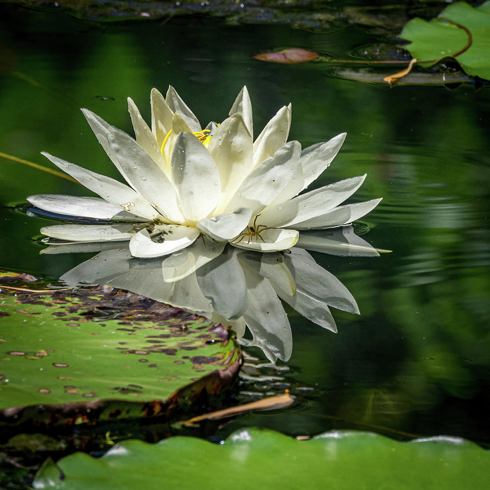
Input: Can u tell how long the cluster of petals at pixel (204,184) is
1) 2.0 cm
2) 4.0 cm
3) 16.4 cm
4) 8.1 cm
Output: 3) 16.4 cm
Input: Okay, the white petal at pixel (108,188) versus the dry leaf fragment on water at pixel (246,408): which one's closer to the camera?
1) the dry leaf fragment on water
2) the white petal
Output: 1) the dry leaf fragment on water
